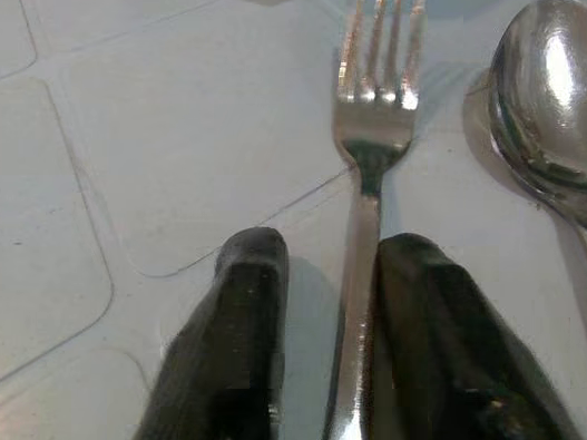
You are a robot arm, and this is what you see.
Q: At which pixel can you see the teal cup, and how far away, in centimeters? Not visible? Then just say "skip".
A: skip
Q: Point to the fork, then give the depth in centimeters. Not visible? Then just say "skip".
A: (373, 128), 13 centimeters
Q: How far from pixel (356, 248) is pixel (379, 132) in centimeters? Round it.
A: 4
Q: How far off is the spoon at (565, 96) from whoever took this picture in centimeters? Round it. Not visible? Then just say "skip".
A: 12
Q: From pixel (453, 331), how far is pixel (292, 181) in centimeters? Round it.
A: 6
